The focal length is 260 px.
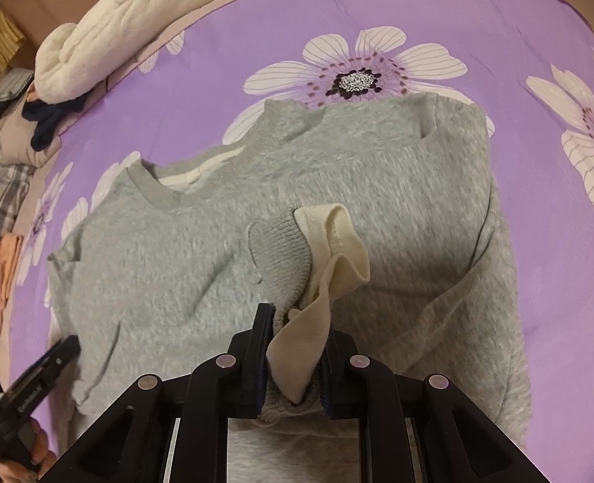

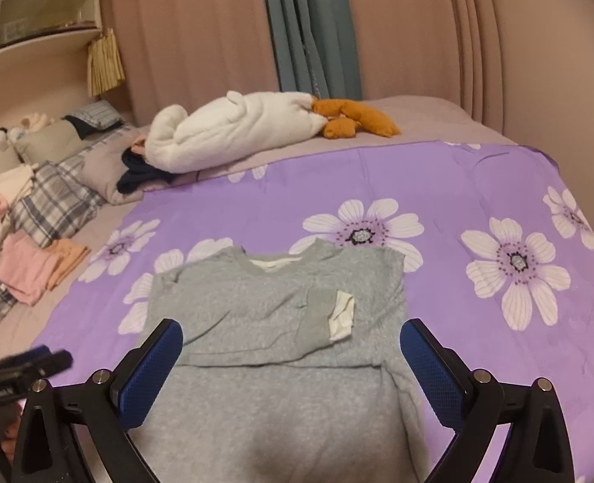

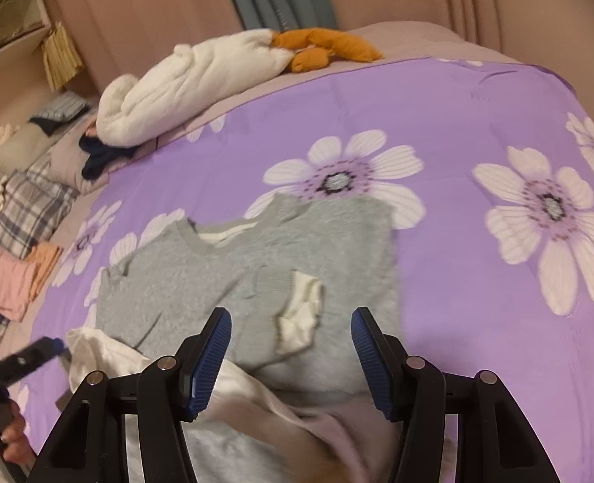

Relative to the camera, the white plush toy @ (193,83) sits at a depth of 19 inches.
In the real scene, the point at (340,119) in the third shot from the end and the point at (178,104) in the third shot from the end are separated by 9 inches, point to point.
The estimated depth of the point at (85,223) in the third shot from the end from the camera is 9 inches.
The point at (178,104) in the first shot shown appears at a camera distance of 11 inches.
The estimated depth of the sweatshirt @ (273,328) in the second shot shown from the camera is 12 inches.
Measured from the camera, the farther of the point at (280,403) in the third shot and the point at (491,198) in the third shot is the point at (491,198) in the third shot.
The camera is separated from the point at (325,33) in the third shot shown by 21 inches.
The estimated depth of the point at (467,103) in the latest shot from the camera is 14 inches.
